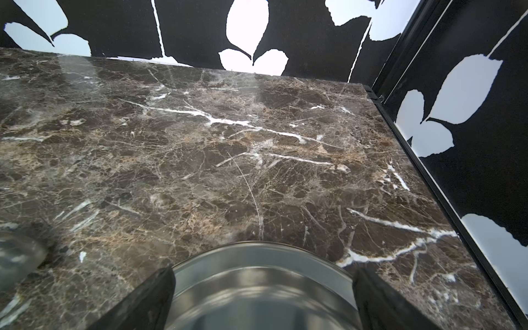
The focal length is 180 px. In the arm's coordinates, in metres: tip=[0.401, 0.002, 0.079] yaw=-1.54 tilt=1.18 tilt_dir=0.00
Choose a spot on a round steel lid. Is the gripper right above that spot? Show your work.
Round steel lid: at (246, 284)
Where the gripper would land: (256, 297)
Offset right in the image ≈ -0.008 m
Offset up in the image ≈ 0.007 m
Image right, in the arm's axes = (cos(yaw), sin(yaw)) = (cos(-1.54), sin(-1.54)) = (0.031, -1.000)
Image up, in the arm's axes = (-sin(yaw), cos(yaw)) = (1.000, 0.031)
Move = offset right × image right + offset up × image up = -0.008 × (0.031, -1.000) + 0.007 × (1.000, 0.031) = (0.007, 0.008) m
New position = tip + move = (0.401, 0.002) + (0.007, 0.008) = (0.408, 0.010) m
Distance to move = √(0.007² + 0.008²) = 0.011 m
Lined up (within 0.02 m)? 0.011 < 0.02, so yes
